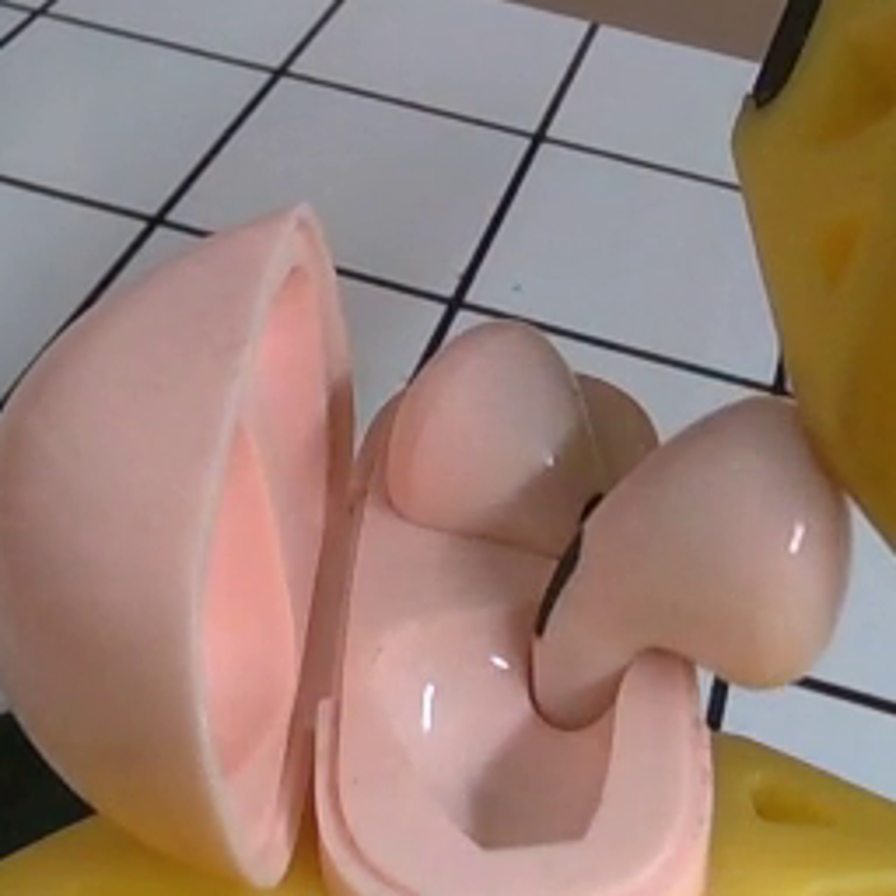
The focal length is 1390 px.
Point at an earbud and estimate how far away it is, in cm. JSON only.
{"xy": [712, 561], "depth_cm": 7.2}
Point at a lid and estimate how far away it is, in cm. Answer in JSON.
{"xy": [169, 467], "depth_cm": 6.6}
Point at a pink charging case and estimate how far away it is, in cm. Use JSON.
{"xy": [253, 677], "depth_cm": 7.1}
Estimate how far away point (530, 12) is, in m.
0.571
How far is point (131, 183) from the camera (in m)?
0.454
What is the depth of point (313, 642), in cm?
7.7
